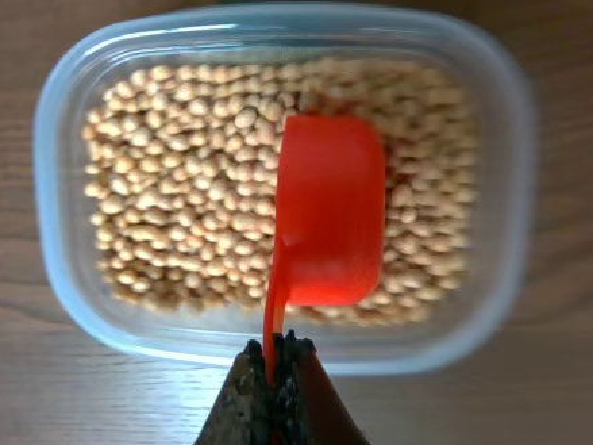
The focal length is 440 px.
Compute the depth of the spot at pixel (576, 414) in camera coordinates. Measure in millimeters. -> ~231 millimeters
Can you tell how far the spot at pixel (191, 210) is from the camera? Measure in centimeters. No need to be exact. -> ~16 centimeters
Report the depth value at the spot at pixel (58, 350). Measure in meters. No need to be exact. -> ~0.23 meters
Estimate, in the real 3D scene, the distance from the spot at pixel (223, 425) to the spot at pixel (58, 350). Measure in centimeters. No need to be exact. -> ~21 centimeters
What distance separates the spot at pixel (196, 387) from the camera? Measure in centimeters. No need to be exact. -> ~23 centimeters
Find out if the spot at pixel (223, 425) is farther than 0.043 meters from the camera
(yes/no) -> Yes
